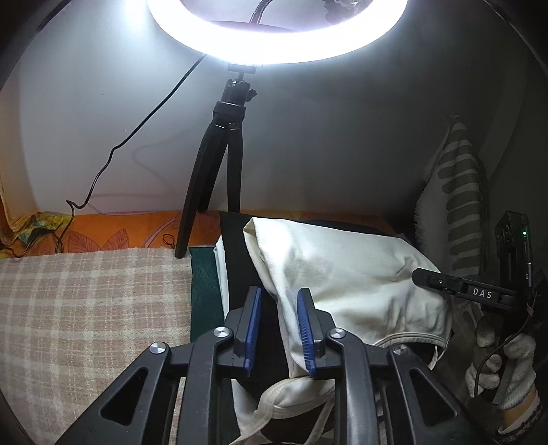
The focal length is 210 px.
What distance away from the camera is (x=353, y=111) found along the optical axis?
0.914ft

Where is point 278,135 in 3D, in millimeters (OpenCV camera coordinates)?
(3, -145, 276)

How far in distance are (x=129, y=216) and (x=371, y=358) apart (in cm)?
31.2

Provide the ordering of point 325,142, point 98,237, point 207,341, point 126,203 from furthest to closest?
point 325,142
point 126,203
point 98,237
point 207,341

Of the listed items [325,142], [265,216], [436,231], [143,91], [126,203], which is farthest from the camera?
[436,231]

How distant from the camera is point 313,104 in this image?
253mm

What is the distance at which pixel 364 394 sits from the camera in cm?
4.4

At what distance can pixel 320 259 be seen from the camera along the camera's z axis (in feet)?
0.560

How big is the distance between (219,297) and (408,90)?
0.452 meters

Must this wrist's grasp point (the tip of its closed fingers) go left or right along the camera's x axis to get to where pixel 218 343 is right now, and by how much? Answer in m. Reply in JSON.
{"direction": "left", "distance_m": 0.022}

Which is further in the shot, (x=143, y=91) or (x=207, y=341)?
(x=143, y=91)

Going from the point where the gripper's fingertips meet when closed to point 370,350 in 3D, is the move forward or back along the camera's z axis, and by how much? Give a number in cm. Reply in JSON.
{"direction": "back", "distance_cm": 6.1}

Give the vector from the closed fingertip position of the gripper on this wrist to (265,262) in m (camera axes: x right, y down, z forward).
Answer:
(-0.008, -0.015, 0.025)

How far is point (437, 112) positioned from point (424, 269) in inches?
16.04

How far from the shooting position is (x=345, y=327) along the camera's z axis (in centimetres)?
14.2

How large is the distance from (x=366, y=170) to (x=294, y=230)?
0.944 ft

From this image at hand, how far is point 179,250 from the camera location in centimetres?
22.3

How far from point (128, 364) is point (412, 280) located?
0.986 ft

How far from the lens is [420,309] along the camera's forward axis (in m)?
0.174

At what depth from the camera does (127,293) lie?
17.0 cm

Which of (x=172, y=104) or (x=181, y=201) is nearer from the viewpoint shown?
(x=172, y=104)

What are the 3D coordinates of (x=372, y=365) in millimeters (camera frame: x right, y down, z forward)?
(36, 48, 61)

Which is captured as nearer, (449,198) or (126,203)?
(126,203)

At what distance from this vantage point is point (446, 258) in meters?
0.433

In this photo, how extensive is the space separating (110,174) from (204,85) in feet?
0.521

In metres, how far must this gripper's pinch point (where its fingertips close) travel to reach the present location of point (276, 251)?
0.037

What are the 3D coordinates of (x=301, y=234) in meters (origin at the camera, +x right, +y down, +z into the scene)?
(0.022, -0.002, 0.186)
